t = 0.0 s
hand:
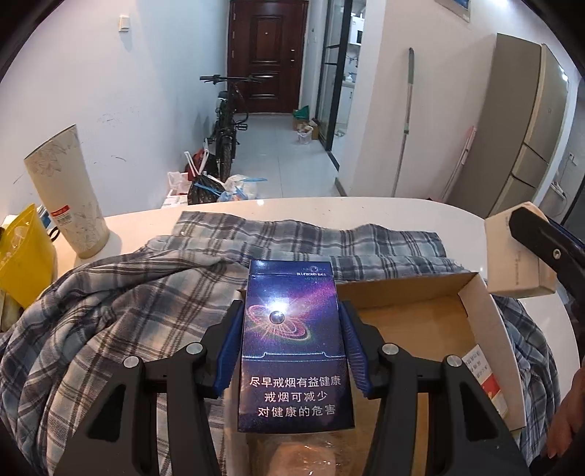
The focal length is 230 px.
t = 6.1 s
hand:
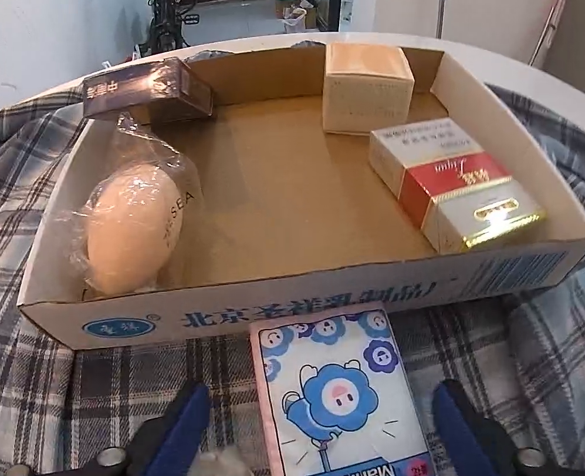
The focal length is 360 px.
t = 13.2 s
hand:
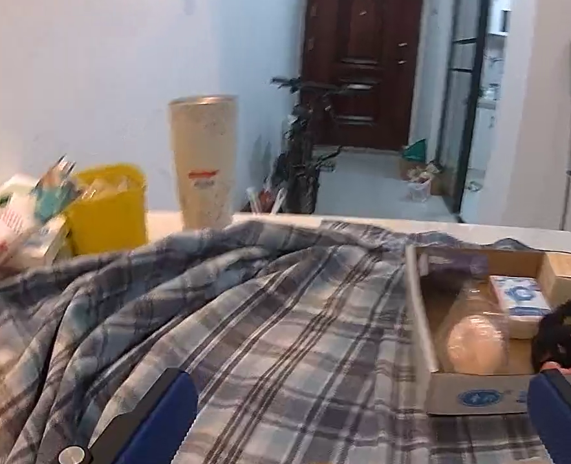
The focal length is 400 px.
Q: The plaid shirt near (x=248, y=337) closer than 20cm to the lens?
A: no
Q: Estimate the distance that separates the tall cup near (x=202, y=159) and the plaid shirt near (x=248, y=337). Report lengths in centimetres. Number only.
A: 21.7
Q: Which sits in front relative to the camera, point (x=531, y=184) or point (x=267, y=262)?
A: point (x=267, y=262)
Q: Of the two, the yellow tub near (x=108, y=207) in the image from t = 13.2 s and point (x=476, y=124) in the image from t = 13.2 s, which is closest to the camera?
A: yellow tub near (x=108, y=207) in the image from t = 13.2 s
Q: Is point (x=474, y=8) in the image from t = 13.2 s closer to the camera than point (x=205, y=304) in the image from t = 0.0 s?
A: no
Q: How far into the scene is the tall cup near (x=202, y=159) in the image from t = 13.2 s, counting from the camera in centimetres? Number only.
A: 44.0
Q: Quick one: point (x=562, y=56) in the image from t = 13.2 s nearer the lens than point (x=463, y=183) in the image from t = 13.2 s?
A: yes
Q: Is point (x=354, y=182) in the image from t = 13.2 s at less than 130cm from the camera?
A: no
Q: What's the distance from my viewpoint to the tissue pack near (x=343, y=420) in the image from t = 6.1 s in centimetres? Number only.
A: 9.6
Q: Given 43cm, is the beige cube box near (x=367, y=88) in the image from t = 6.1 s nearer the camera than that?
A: yes
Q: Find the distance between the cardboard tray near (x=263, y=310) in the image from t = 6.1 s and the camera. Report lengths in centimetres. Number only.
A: 12.1
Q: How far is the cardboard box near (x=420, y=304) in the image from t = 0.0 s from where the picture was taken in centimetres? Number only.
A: 19.4
